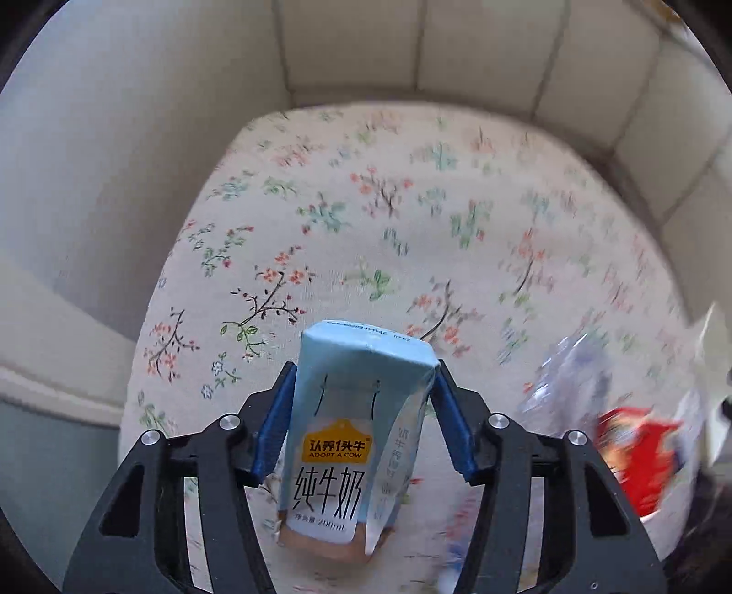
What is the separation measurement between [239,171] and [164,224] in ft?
0.665

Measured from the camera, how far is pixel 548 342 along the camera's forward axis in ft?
0.572

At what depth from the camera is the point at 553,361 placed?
168 mm

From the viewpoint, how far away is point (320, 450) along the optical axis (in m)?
0.088

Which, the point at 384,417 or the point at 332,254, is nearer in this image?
the point at 384,417

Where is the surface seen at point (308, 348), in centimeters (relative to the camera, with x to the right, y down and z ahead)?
(-1.9, 1.7, 9.1)

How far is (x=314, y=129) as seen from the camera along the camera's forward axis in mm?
265

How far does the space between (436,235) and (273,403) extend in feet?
0.548

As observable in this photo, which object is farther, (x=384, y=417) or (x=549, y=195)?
(x=549, y=195)

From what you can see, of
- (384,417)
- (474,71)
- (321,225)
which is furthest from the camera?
(474,71)

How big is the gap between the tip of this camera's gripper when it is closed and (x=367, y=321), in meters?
0.052

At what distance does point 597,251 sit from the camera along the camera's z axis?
210 mm

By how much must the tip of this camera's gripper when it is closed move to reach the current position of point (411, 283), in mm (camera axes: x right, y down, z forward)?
(31, -45, 59)

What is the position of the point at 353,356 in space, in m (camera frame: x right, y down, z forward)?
(-0.004, 0.019, 0.089)

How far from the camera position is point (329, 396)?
89 millimetres

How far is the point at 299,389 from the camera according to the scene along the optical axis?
0.091 metres

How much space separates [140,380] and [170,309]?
62mm

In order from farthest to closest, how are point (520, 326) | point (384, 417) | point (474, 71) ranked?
point (474, 71), point (520, 326), point (384, 417)

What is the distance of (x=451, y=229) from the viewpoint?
20.6cm

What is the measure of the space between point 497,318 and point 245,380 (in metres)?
0.172

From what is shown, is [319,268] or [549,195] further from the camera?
[549,195]

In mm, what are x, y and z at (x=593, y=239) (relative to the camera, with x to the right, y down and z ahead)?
(233, -61, 215)

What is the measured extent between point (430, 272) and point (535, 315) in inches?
3.45

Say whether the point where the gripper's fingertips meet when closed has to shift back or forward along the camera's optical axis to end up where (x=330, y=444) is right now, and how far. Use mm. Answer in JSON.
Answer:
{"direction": "back", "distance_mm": 42}

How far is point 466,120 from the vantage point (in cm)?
27.3

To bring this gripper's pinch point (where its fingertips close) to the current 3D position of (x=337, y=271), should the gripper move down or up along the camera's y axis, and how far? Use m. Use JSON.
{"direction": "up", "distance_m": 0.054}

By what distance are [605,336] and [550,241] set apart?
3.87 inches
